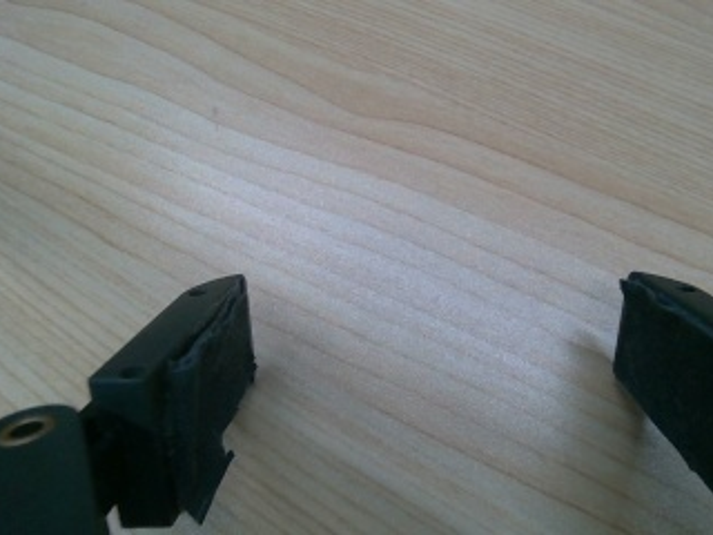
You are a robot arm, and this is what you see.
pixel (460, 337) observed depth - 10.7 cm
depth to pixel (422, 179) - 12.7 cm
distance pixel (230, 288) to pixel (444, 270) - 5.1 cm
distance from pixel (493, 268) to pixel (422, 179) - 3.1 cm
